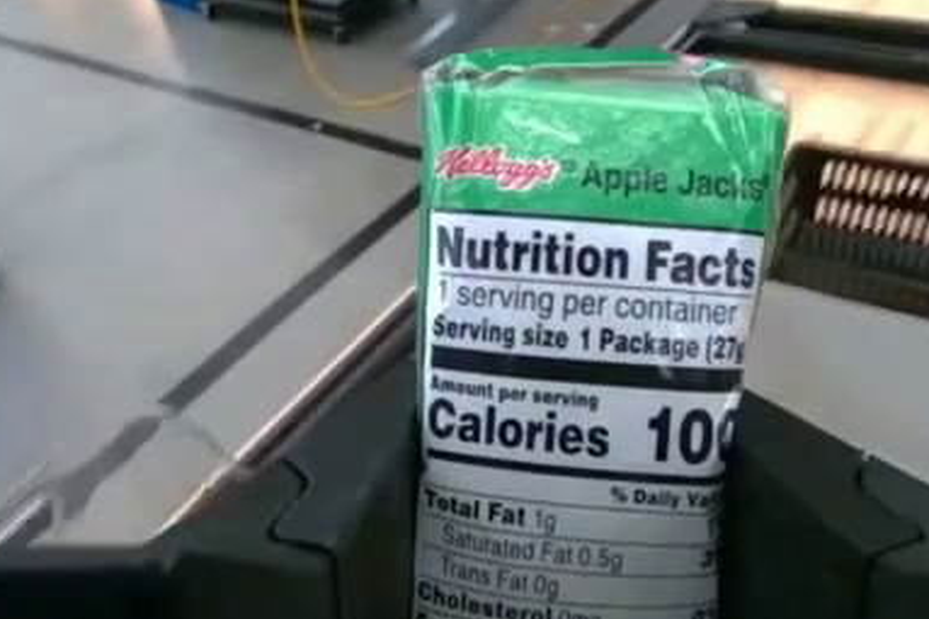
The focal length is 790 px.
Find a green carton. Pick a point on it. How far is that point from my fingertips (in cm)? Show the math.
Where the fingertips would meet: at (552, 401), depth ≈ 11.0 cm
Green carton: at (595, 379), depth ≈ 7.7 cm
Forward = object depth − fingertip depth = 7.7 − 11.0 = -3.3 cm
Right of the fingertips ≈ 0.1 cm
Down from the fingertips ≈ -0.8 cm
Total distance = √(forward² + right² + down²) = √((-3.3)² + 0.1² + (-0.8)²) = 3.4 cm
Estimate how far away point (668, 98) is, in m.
0.07
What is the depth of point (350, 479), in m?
0.07
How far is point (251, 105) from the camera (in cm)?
267.8
